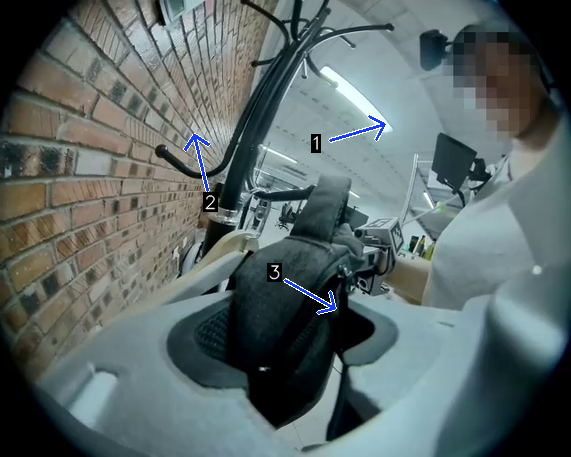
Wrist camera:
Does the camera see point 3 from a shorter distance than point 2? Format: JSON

{"estimate": true}

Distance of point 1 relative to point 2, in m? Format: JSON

{"estimate_m": 2.03}

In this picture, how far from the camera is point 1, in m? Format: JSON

{"estimate_m": 1.21}

